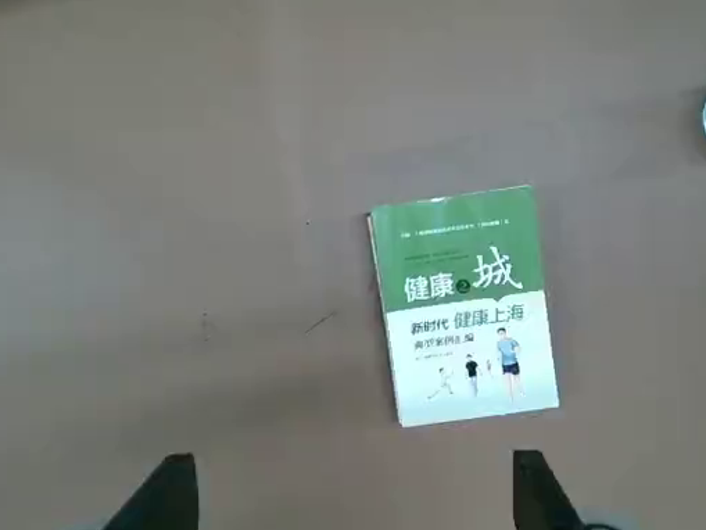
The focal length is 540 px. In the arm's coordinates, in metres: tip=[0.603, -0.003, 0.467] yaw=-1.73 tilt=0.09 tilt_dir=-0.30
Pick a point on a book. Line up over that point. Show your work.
Book: at (457, 257)
Spot straight below the gripper: (378, 302)
Gap right in the picture ≈ 0.084 m
Gap up in the picture ≈ 0.051 m
Picture right, in the arm's axes = (cos(yaw), sin(yaw)) = (cos(-1.73), sin(-1.73)) = (-0.159, -0.987)
Picture up, in the arm's axes = (-sin(yaw), cos(yaw)) = (0.987, -0.159)
Move = gap right × picture right + gap up × picture up = 0.084 × (-0.159, -0.987) + 0.051 × (0.987, -0.159) = (0.037, -0.091) m
Goal = tip + move = (0.603, -0.003) + (0.037, -0.091) = (0.640, -0.094) m
Length of the move = √(0.037² + (-0.091)²) = 0.098 m
Lined up before the move (within 0.02 m)? 0.098 ≥ 0.02, so no
